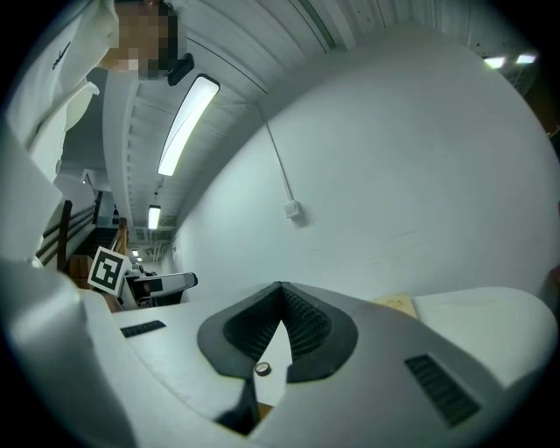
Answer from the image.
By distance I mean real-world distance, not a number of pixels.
[request] Distance, the point at column 279, row 226 to the point at column 257, row 182?
[reply] 422 millimetres
[request] I'd like the distance from the camera to the point at column 345, row 244.
[reply] 626 millimetres
[request] How far does the camera sit from the point at column 234, row 170?
[reply] 1269 millimetres
